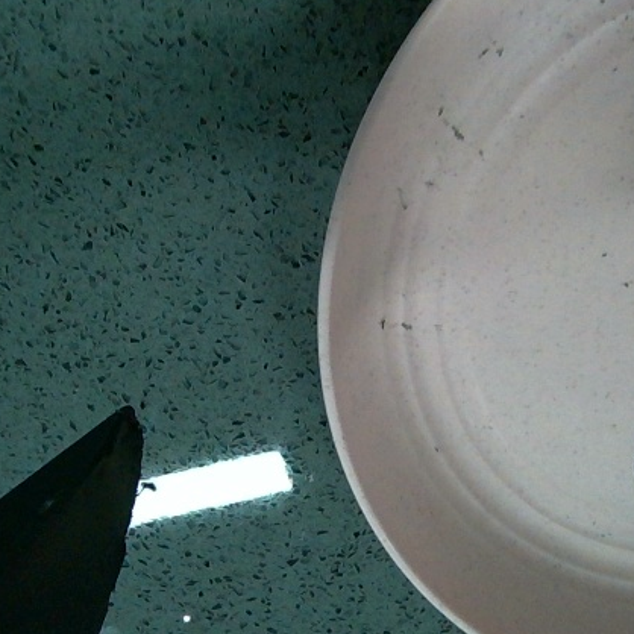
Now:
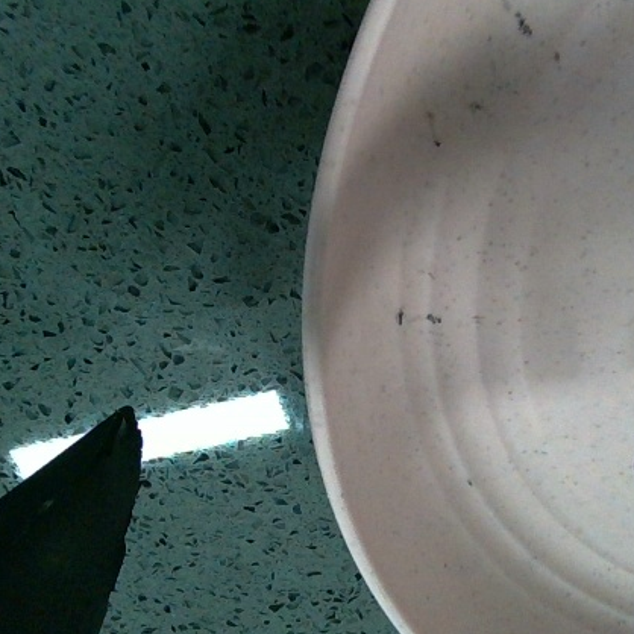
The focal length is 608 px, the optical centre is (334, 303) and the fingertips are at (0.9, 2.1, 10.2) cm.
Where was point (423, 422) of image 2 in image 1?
[401, 401]
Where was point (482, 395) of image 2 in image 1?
[443, 383]
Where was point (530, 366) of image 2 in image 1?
[476, 361]
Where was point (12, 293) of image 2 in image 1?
[111, 310]
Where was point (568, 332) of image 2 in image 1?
[501, 336]
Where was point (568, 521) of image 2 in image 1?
[511, 482]
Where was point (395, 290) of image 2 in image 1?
[378, 305]
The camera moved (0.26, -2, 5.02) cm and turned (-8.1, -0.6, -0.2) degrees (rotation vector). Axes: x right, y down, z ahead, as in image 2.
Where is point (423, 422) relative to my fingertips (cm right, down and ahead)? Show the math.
Match in image 1: (401, 401)
Lens distortion: small
Without the rotation = (401, 401) rotated by (8.1, 0.6, 0.2) degrees = (406, 315)
Shift in y = 315 − 422 = -107 px
Pixels from centre = 315 − 303 = 12 px
Depth = (focal length × move down − pixels from centre × move ahead) ÷ shift = (608 × (-2) − 12 × 5.02) ÷ (-107) = (-1216 − 60.24) ÷ (-107) = -1276.24 ÷ (-107) = 11.9 cm
Right of the camera = (x − centre x) × depth ÷ focal length = (423 − 334) × 11.9 ÷ 608 = 1.7 cm
Down from the camera = (y − centre y) × depth ÷ focal length = (422 − 303) × 11.9 ÷ 608 = 2.3 cm
Offset = (right, down, depth) − fingertips = (1.7, 2.3, 11.9) − (0.9, 2.1, 10.2) = (0.8, 0.2, 1.7) cm
Between the fingers? maybe
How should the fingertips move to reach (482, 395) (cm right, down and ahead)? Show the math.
Match in image 1: (443, 383)
Lens distortion: small
Without the rotation = (443, 383) rotated by (8.1, 0.6, 0.2) degrees = (449, 297)
Shift in y = 297 − 395 = -98 px
Pixels from centre = 297 − 303 = -6 px
Depth = (focal length × move down − pixels from centre × move ahead) ÷ shift = (608 × (-2) − (-6) × 5.02) ÷ (-98) = (-1216 − (-30.12)) ÷ (-98) = -1185.88 ÷ (-98) = 12.1 cm
Right of the camera = (x − centre x) × depth ÷ focal length = (482 − 334) × 12.1 ÷ 608 = 2.9 cm
Down from the camera = (y − centre y) × depth ÷ focal length = (395 − 303) × 12.1 ÷ 608 = 1.8 cm
Offset = (right, down, depth) − fingertips = (2.9, 1.8, 12.1) − (0.9, 2.1, 10.2) = (2.0, -0.3, 1.9) cm
Between the fingers? no
